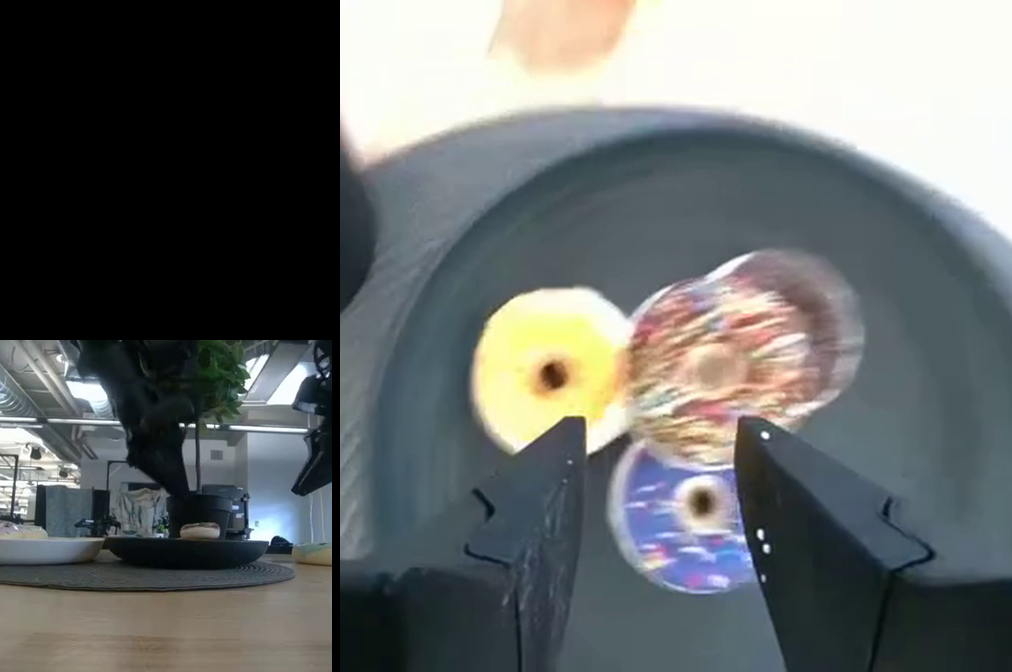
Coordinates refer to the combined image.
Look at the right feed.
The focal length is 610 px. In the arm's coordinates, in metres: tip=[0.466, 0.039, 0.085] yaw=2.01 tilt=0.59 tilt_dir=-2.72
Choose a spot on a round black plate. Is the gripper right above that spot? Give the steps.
Round black plate: pixel (939, 375)
Spot straight below the gripper: (643, 462)
Offset right in the picture ≈ 0.095 m
Offset up in the picture ≈ 0.028 m
Picture right, in the arm's axes = (cos(yaw), sin(yaw)) = (cos(2.01), sin(2.01)) = (-0.425, 0.905)
Picture up, in the arm's axes = (-sin(yaw), cos(yaw)) = (-0.905, -0.425)
Move = offset right * picture right + offset up * picture up = 0.095 * (-0.425, 0.905) + 0.028 * (-0.905, -0.425) = (-0.066, 0.074) m
Target = tip + move = (0.466, 0.039) + (-0.066, 0.074) = (0.400, 0.113) m
Length of the move = sqrt((-0.066)^2 + 0.074^2) = 0.099 m
Lined up (within 0.02 m)? 0.099 >= 0.02, so no
